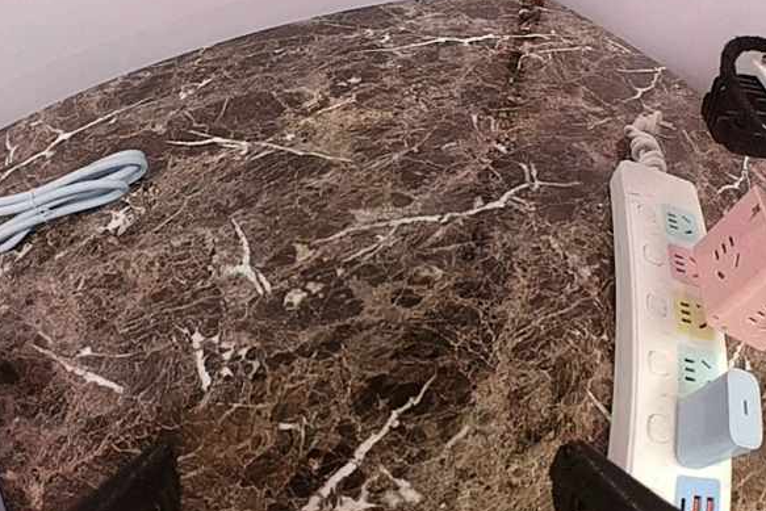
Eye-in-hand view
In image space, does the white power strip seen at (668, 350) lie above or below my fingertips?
above
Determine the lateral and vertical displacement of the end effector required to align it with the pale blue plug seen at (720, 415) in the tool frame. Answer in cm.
17.2 cm right, 5.6 cm down
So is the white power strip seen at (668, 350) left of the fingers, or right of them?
right
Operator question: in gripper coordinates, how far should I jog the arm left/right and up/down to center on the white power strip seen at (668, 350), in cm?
18.2 cm right, 6.6 cm down
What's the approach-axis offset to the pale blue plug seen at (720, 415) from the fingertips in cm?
~4.8 cm
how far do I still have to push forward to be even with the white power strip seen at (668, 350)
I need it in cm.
~11.4 cm
